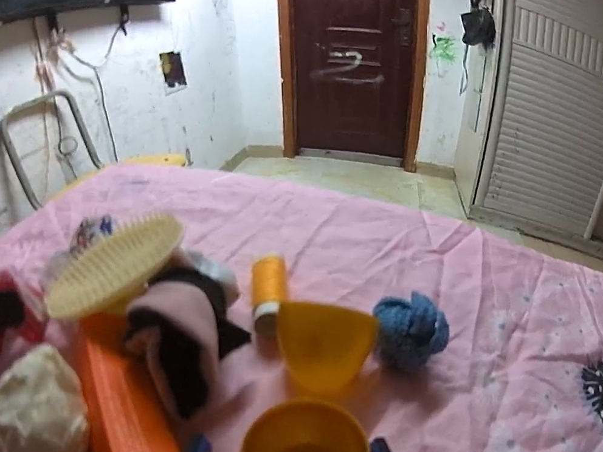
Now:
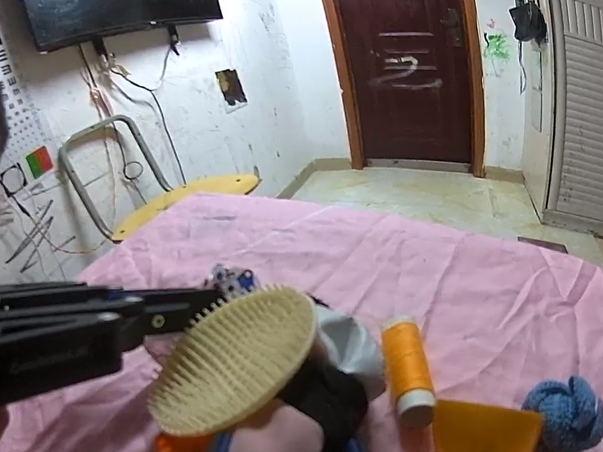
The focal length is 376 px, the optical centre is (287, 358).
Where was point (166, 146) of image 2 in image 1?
[102, 124]
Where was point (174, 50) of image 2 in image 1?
[122, 29]
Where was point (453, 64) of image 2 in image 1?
[397, 62]
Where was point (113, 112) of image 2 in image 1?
[55, 87]
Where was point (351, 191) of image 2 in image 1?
[280, 178]
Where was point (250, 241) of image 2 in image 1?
[157, 200]
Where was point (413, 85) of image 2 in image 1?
[354, 79]
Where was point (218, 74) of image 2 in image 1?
[162, 56]
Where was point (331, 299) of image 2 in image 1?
[217, 243]
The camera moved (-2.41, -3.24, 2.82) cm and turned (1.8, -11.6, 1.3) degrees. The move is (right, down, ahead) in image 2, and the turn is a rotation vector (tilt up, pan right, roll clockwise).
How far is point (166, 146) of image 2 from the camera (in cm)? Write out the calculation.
Same point in image 1: (102, 124)
Lens distortion: too large to triangulate
Depth ≈ 116.3 cm
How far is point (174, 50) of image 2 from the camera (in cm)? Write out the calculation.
Same point in image 1: (122, 29)
Lens distortion: too large to triangulate
Depth ≈ 102.8 cm
